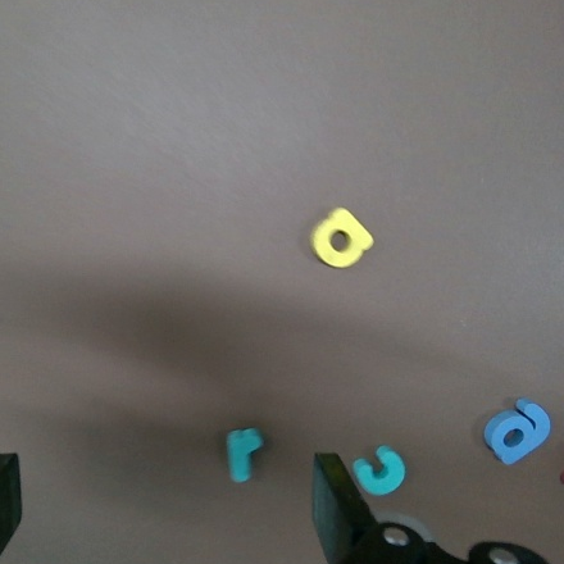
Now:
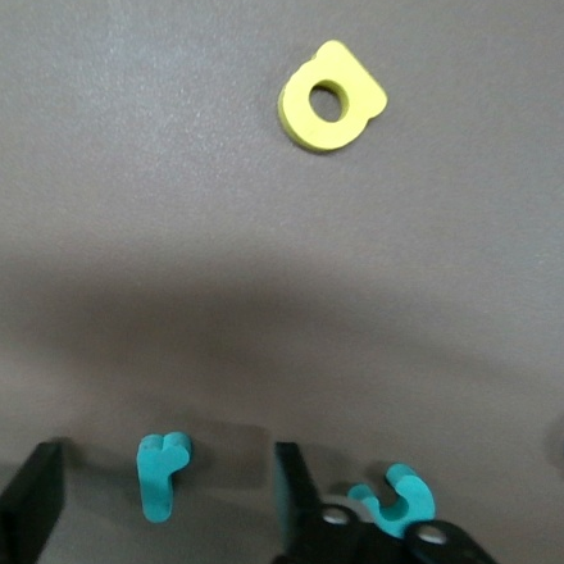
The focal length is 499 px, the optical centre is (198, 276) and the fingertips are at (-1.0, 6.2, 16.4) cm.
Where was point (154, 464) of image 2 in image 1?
[238, 447]
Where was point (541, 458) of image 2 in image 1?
[469, 440]
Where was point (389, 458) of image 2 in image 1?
[378, 442]
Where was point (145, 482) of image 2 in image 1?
[233, 458]
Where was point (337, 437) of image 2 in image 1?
[348, 431]
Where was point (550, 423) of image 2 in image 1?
[474, 420]
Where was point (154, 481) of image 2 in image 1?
[238, 457]
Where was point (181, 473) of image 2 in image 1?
[253, 452]
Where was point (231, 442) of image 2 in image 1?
[283, 433]
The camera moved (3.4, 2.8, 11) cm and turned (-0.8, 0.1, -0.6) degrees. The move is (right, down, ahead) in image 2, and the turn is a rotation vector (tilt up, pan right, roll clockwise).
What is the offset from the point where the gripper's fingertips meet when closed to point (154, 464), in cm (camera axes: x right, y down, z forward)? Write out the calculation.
Match in image 1: (238, 447)
Lens distortion: small
Without the rotation = (238, 447) rotated by (0.8, -0.1, 0.6) degrees = (235, 440)
Parallax in x = 235 − 154 = 81 px
Pixels from centre = 235 − 198 = 37 px
Depth = (focal length × move right − pixels from centre × move ahead) / parallax = (499 × 3.4 − 37 × 11) / 81 = (1696.6 − 407) / 81 = 1289.6 / 81 = 15.9 cm
Right of the camera = (x − centre x) × depth / focal length = (154 − 198) × 15.9 / 499 = -1.4 cm
Down from the camera = (y − centre y) × depth / focal length = (464 − 276) × 15.9 / 499 = 6.0 cm
Offset = (right, down, depth) − fingertips = (-1.4, 6.0, 15.9) − (-1.0, 6.2, 16.4) = (-0.4, -0.2, -0.5) cm
Between the fingers? yes
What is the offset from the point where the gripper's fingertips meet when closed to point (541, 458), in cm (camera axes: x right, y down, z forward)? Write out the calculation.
Match in image 1: (469, 440)
Lens distortion: small
Without the rotation = (469, 440) rotated by (0.8, -0.1, 0.6) degrees = (465, 435)
Parallax in x = 465 − 541 = -76 px
Pixels from centre = 465 − 198 = 267 px
Depth = (focal length × move right − pixels from centre × move ahead) / parallax = (499 × 3.4 − 267 × 11) / (-76) = (1696.6 − 2937) / (-76) = -1240.4 / (-76) = 16.3 cm
Right of the camera ≈ 11.4 cm
Down from the camera ≈ 6.0 cm
Offset = (right, down, depth) − fingertips = (11.4, 6.0, 16.3) − (-1.0, 6.2, 16.4) = (12.4, -0.2, -0.1) cm
Between the fingers? no
